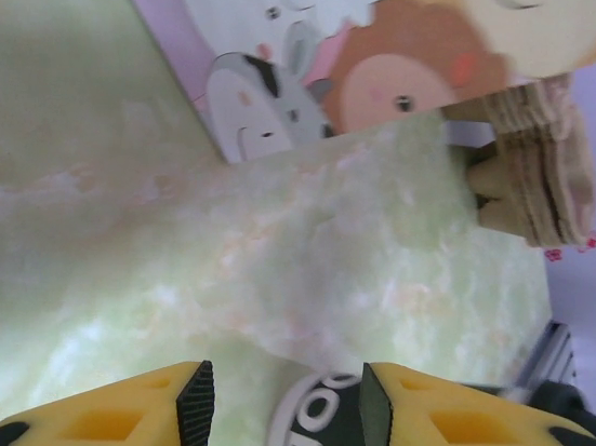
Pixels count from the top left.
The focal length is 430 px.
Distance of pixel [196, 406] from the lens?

0.081 metres.

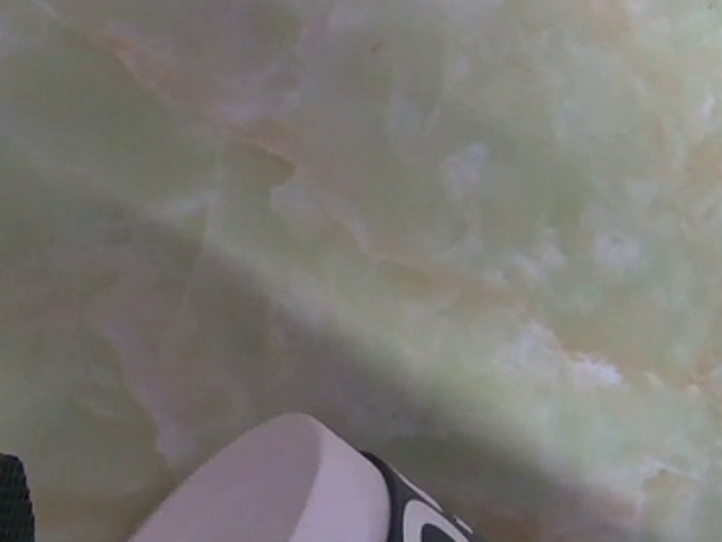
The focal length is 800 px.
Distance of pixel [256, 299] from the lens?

0.163 metres.

